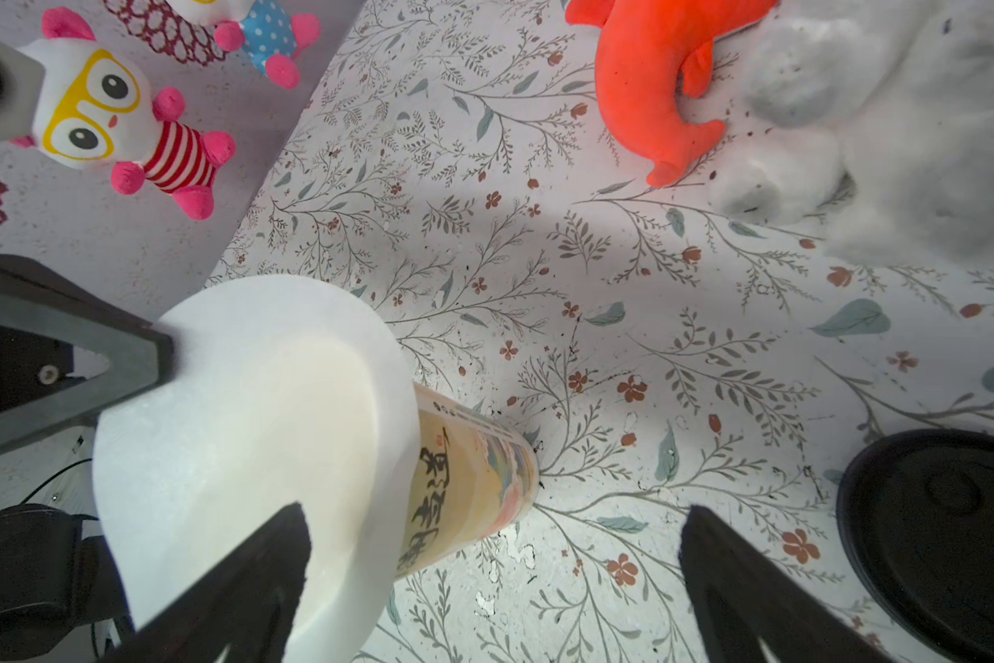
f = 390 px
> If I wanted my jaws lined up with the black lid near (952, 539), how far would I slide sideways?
19.4 centimetres right.
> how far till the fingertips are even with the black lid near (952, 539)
4.6 centimetres.
